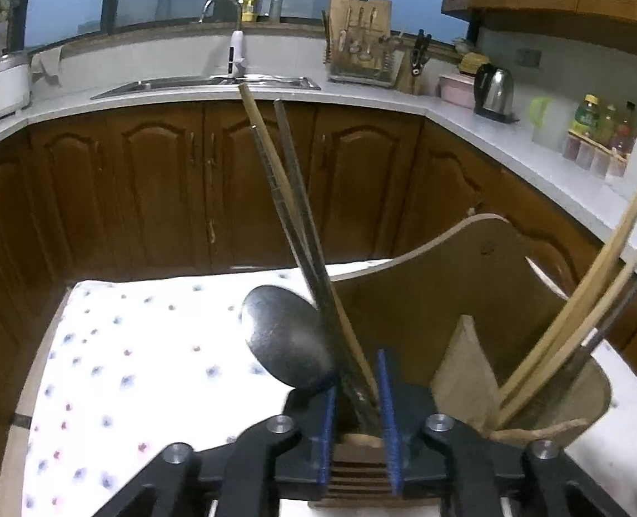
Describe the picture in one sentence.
A black gripper with blue-edged fingers is at a holder of kitchen utensils on a table with a spotted white cloth, in a kitchen with brown wooden cabinets and a pale countertop.

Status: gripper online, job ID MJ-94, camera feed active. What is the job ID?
MJ-94

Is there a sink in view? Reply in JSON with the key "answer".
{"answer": "yes"}

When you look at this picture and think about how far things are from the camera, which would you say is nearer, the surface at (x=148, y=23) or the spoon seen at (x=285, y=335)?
the spoon seen at (x=285, y=335)

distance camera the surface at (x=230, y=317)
about 13.1 inches

